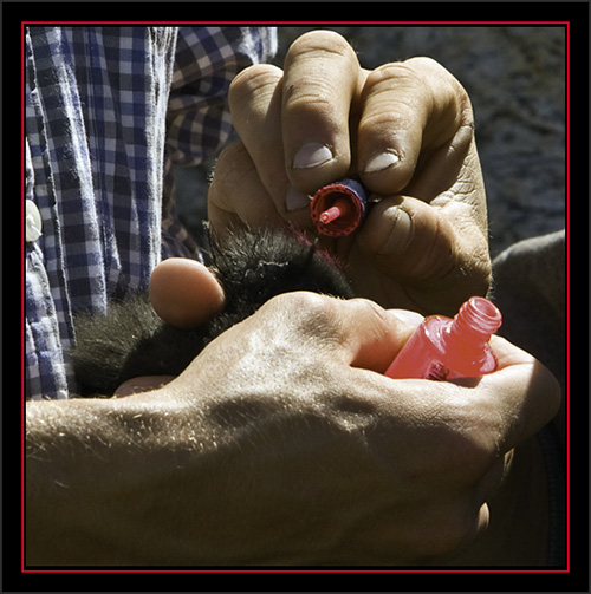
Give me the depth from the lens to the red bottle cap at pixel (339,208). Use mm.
Roughly 383 millimetres.

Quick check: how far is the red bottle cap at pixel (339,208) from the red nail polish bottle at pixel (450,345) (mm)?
My estimate is 67 millimetres.

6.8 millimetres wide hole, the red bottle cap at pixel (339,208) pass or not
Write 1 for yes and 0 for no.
0

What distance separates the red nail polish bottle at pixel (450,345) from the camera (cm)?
The depth is 34.0 centimetres.

